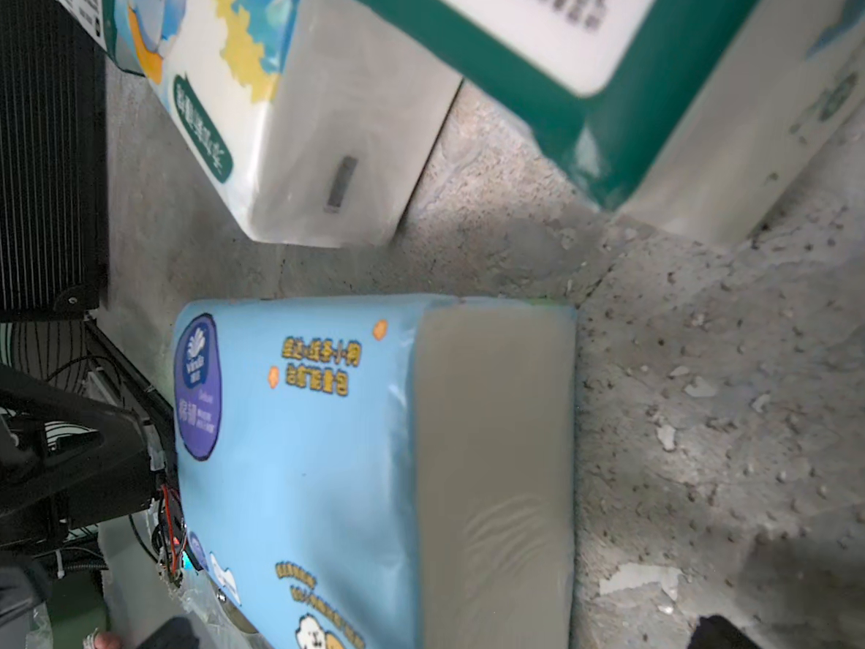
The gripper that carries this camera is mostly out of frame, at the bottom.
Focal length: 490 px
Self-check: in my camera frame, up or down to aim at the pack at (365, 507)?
Up, in the camera frame.
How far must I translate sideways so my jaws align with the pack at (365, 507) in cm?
1.5 cm left, roughly.
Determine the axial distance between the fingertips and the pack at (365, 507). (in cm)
1.7 cm forward.
